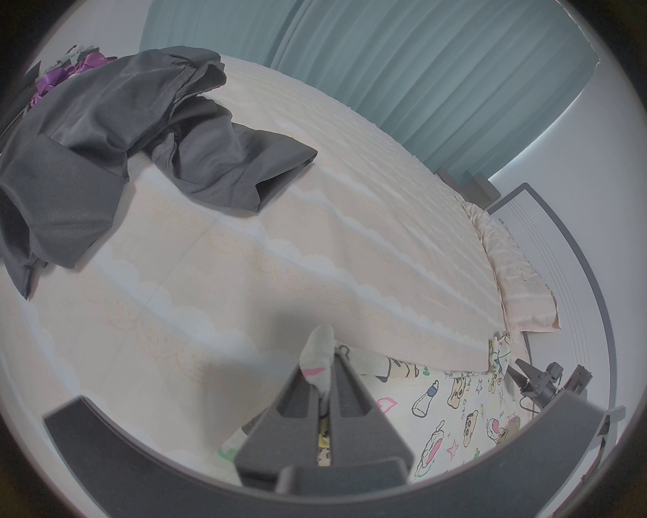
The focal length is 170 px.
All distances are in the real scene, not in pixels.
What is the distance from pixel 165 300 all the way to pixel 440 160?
62.83 inches

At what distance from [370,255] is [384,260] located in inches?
0.82

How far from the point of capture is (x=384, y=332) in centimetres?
14.1

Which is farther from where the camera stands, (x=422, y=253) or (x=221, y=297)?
(x=422, y=253)

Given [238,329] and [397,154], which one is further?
[397,154]

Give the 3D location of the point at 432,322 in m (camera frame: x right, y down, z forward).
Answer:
(0.131, 0.076, 0.181)

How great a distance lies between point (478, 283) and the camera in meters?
0.340

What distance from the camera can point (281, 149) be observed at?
5.81 inches

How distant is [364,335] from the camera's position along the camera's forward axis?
0.428ft

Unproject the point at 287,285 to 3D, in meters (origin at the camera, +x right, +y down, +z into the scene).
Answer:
(-0.025, 0.019, 0.121)

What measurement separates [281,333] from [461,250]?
47.6 cm

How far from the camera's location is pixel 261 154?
0.419 feet

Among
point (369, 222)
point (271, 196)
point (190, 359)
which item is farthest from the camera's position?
point (369, 222)

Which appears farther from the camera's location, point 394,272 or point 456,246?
point 456,246

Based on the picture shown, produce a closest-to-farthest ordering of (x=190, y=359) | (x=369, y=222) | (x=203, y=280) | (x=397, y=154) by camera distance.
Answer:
(x=190, y=359)
(x=203, y=280)
(x=369, y=222)
(x=397, y=154)

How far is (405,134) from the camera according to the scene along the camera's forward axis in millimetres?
961

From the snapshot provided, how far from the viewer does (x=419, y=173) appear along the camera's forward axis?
0.578 meters

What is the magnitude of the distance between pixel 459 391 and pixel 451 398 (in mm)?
22

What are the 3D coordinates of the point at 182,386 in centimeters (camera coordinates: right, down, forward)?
(-7.4, 6.7, 6.3)

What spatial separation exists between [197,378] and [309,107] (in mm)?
580

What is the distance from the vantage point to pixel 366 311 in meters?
0.143

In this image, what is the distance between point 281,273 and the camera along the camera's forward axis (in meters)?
0.124

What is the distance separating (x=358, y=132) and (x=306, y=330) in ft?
1.825
